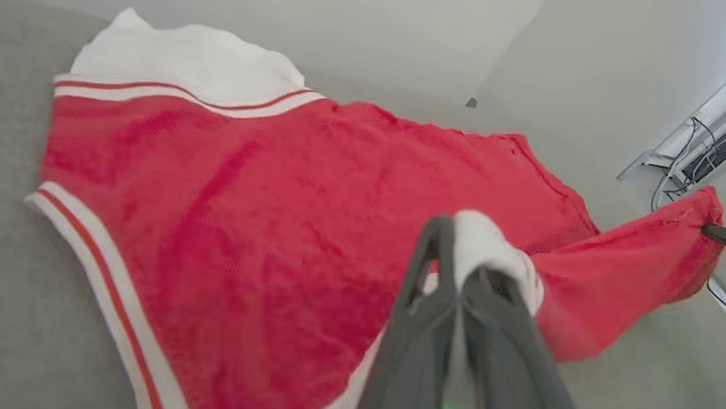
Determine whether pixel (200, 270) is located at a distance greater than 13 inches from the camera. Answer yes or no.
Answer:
No.
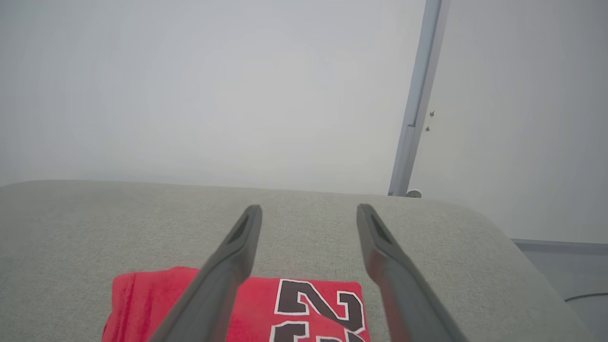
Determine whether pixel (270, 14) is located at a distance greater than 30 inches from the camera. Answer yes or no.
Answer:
No.
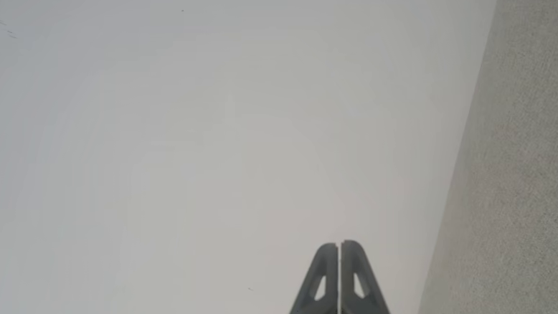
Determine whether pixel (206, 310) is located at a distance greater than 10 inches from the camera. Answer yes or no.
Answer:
Yes.
